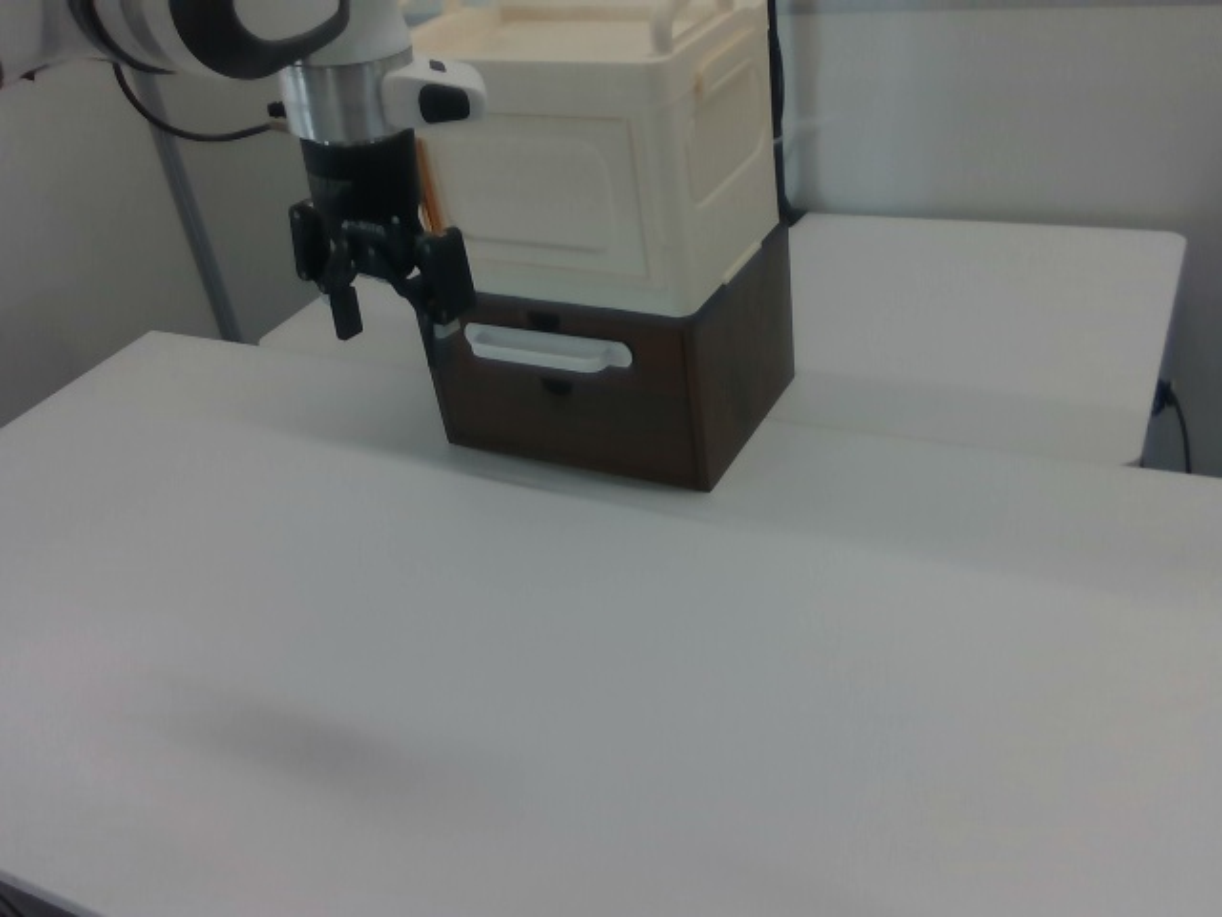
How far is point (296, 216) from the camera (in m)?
0.83
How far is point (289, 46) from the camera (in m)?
0.65
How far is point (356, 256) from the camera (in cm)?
82.2
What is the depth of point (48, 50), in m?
0.67
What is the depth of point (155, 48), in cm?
64.9
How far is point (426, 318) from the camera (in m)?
0.81
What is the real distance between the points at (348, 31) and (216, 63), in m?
0.10
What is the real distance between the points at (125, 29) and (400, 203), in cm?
19.5
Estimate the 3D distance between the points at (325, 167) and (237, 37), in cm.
13.5
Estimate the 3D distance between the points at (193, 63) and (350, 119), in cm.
11.0
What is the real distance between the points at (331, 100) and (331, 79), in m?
0.01
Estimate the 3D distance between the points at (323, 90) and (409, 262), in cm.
13.4
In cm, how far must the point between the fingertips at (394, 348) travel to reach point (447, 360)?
5.5
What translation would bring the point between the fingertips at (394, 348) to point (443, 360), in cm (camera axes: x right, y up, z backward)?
4.2, -1.2, 3.6
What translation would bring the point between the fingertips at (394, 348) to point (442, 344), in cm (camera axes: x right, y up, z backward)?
4.2, -0.1, 4.3
